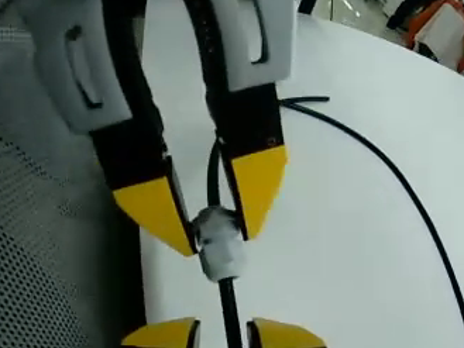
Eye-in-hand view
- From this vantage point, how far off is the gland? Report lengths in millimeters.
- Around 124mm.
- Could you tell me how long the gland is in the real world? Report lengths in millimeters.
- About 32mm.
- Not the length, the width: how wide is the gland? Report lengths in millimeters.
- About 19mm across.
